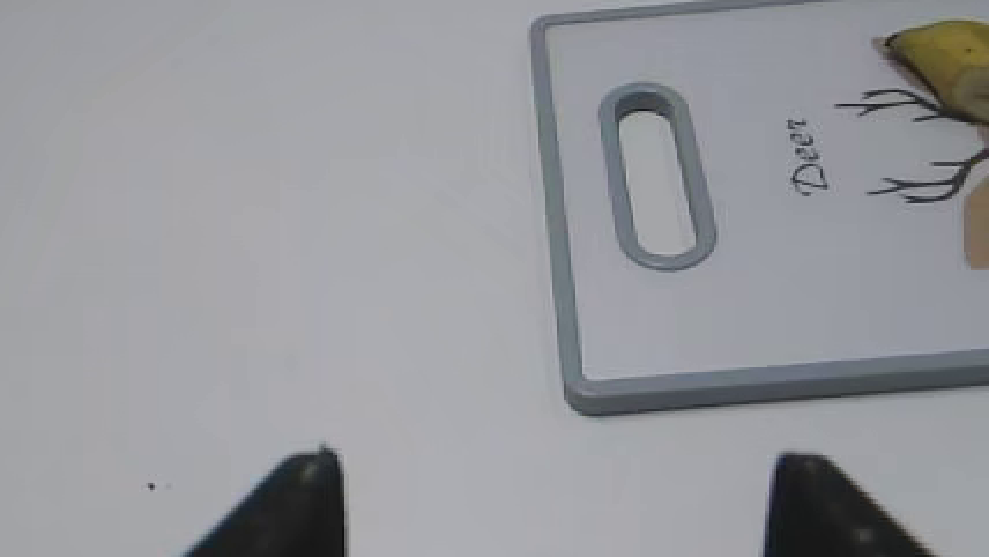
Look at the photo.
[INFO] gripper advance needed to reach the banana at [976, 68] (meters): 0.371
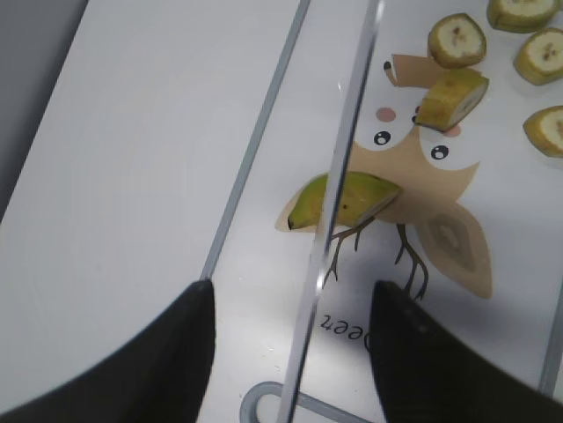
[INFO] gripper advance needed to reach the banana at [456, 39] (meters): 0.196
